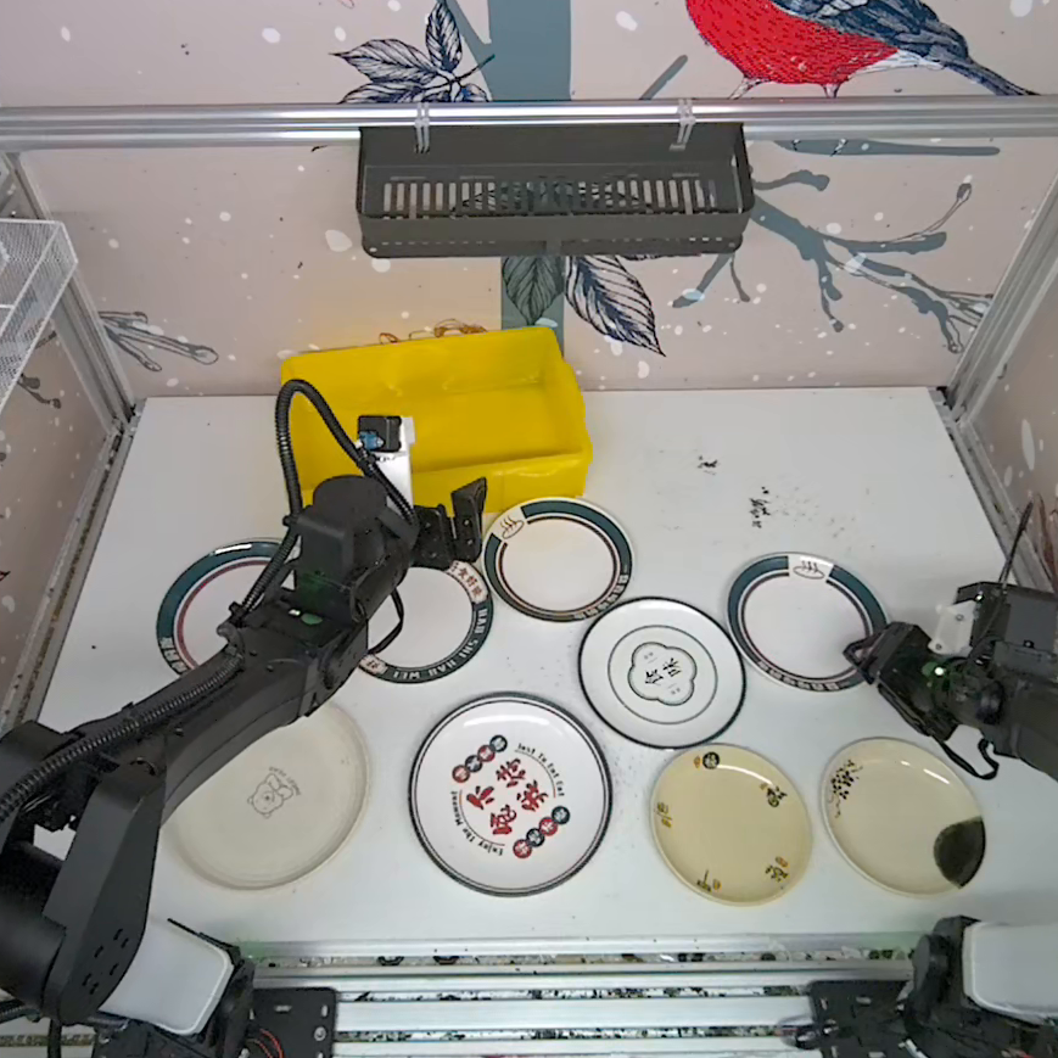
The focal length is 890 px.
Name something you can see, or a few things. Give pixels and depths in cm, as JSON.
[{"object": "white plate red characters", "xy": [510, 794], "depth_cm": 88.0}]
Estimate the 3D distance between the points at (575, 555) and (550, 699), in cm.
19.5
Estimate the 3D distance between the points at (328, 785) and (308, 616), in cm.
29.6
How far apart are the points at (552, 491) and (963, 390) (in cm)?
62.3
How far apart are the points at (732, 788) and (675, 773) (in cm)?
5.9
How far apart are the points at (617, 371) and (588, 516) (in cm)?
26.3
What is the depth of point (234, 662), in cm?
58.9
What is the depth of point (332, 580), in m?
0.67
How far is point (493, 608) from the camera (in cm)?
100.9
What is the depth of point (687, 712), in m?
0.94
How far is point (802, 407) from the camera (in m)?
1.25
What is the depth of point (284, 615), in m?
0.67
